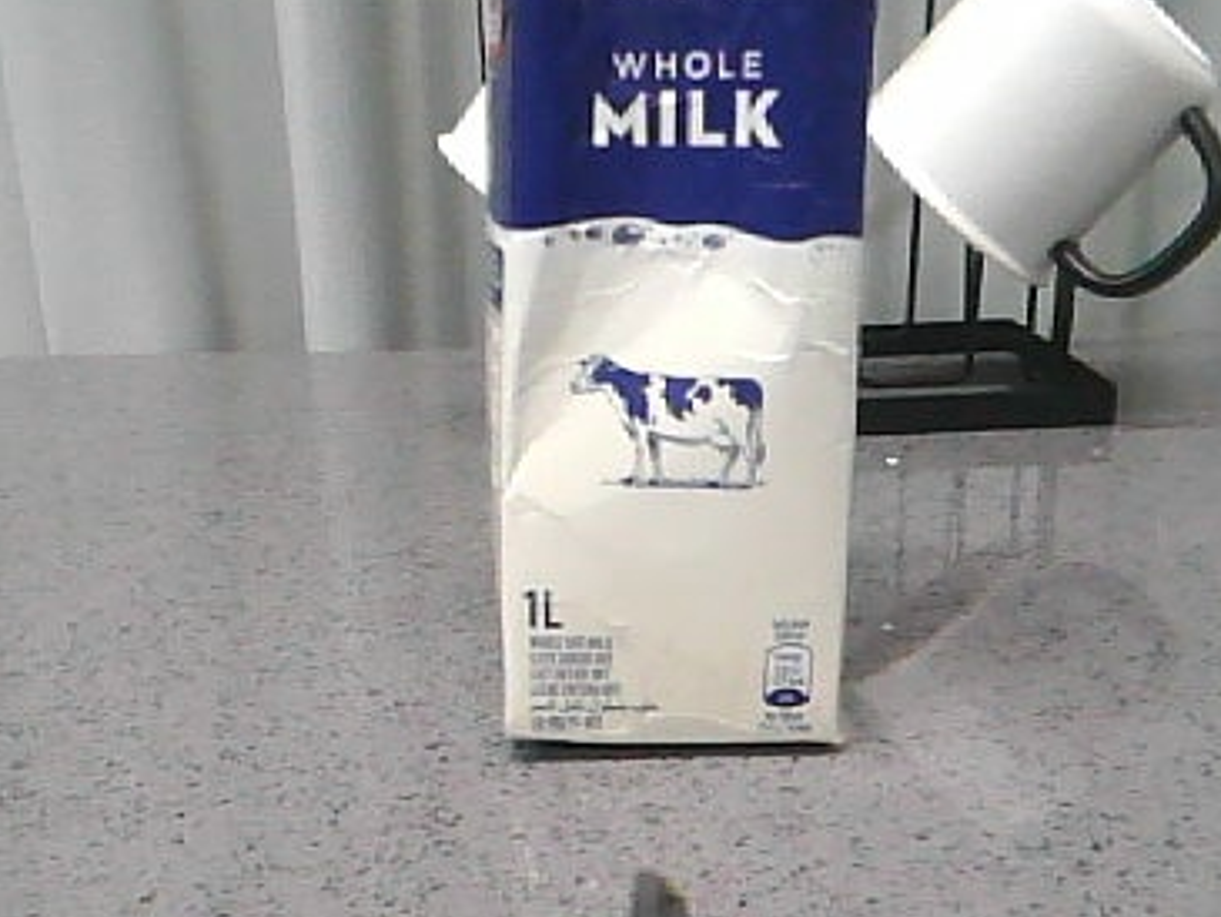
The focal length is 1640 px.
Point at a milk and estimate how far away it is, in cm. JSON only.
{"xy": [684, 68], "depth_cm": 30.4}
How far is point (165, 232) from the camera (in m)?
0.74
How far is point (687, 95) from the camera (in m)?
0.30
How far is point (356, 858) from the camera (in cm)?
31.9
